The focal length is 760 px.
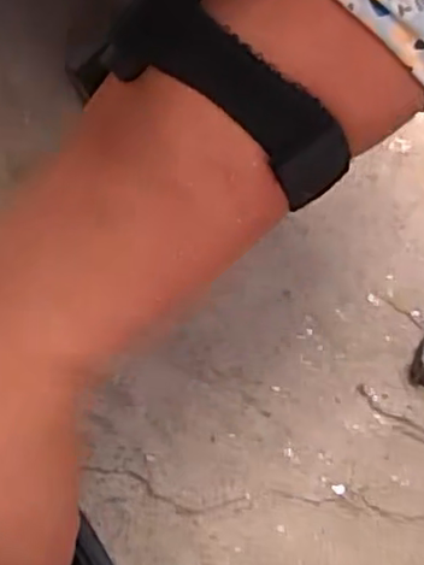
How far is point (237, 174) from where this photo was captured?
210mm

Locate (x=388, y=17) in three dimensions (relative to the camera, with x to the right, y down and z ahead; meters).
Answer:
(0.045, -0.069, 0.203)

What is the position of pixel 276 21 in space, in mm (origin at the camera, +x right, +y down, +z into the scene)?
(17, -69, 201)

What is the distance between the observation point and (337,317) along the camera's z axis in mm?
388

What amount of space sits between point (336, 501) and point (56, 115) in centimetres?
25.7

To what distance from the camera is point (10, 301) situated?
0.209 meters

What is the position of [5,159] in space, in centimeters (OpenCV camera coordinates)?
(-11.6, -6.9, 41.8)

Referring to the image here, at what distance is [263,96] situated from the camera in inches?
8.24

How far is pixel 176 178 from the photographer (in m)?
0.206

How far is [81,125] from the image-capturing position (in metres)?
0.233

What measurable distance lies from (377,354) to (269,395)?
58 mm

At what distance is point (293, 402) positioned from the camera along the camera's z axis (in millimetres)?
361

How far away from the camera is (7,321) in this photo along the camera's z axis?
20.8 centimetres

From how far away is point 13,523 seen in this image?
0.693ft
